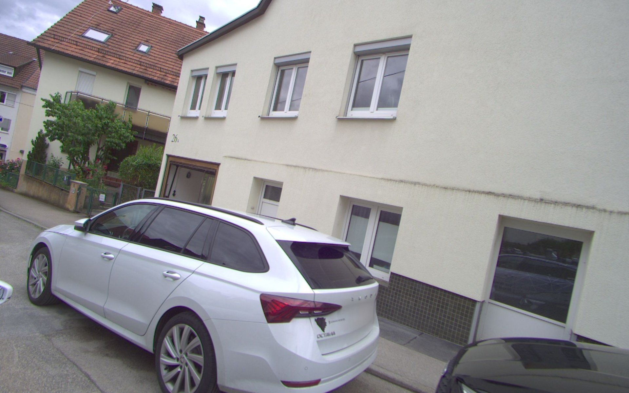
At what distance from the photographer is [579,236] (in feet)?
13.4

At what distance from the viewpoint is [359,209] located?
6019mm

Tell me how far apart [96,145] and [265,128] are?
15201mm

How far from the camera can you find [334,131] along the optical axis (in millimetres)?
6317

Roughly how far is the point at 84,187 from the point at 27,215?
2097mm

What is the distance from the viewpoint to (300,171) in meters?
6.75

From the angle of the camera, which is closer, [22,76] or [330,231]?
[330,231]

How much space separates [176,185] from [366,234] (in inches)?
291

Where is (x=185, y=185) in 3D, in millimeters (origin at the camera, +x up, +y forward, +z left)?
(654, 10974, 4409)

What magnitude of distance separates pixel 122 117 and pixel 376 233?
51.6 ft

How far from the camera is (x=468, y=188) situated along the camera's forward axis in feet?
15.6

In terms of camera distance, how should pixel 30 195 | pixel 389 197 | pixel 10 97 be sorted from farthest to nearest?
pixel 10 97, pixel 30 195, pixel 389 197

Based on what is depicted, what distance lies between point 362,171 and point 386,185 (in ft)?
1.92

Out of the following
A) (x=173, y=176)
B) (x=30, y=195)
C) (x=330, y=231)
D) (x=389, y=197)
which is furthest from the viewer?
(x=30, y=195)

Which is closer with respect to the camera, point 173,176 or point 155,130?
point 173,176

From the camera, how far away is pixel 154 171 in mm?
11522

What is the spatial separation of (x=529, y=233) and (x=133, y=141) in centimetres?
1731

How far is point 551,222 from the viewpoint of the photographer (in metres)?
4.05

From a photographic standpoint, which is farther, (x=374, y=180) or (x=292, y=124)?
(x=292, y=124)

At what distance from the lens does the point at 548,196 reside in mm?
4155

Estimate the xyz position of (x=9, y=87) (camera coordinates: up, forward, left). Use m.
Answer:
(11.77, 33.51, 31.78)

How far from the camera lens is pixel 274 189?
770 cm

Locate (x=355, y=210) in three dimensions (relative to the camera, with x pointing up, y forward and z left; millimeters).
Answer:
(-101, 6354, -774)
